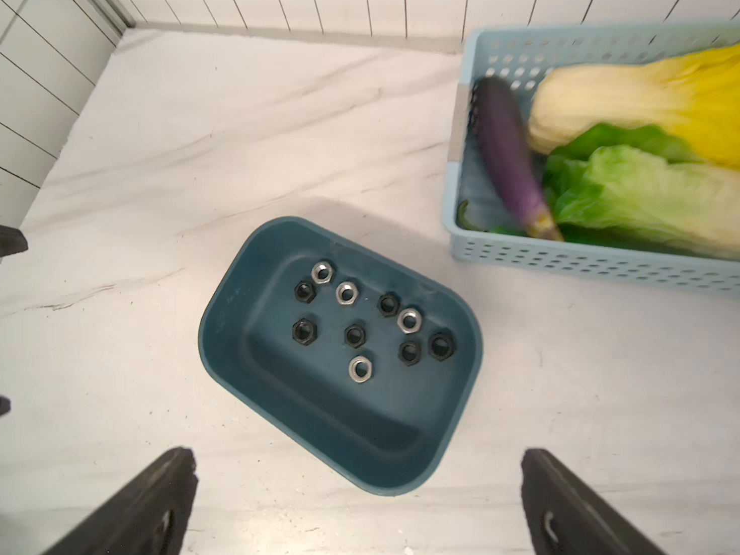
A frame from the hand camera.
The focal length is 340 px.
left or right to line up w/ the black nut located at (305, 328)?
Answer:
Left!
How much left-right adjustment before the fingers are lined up with the silver nut located at (408, 319) (centimeters)?
Answer:
Approximately 5.0 cm to the right.
What's the distance to the perforated pale-blue plastic basket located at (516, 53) from the camera position (centimeters)?
Answer:
I'd say 33.9 cm.
Relative to my gripper, is the perforated pale-blue plastic basket on the left or the right?
Answer:
Right, no doubt.
In gripper-forward terms, how far away is the black nut located at (305, 328) from the tips (centimeters)?
Answer:
Roughly 24.3 cm ahead of the tips.
Estimate how much forward motion is left before the fingertips draw level with the silver nut located at (408, 319). (in centimeters)
Answer:
Still 23.4 cm.
